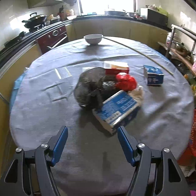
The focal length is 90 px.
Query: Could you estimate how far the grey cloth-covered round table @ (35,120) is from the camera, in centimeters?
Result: 22.0 cm
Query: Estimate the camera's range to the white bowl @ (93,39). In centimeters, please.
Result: 45.2 cm
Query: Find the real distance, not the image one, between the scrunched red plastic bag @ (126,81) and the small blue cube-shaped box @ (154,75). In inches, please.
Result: 5.1 in
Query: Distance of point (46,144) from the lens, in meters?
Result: 0.069 m
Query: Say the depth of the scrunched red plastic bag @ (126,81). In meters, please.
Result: 0.224 m
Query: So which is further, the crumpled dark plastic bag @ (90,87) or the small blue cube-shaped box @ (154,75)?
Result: the small blue cube-shaped box
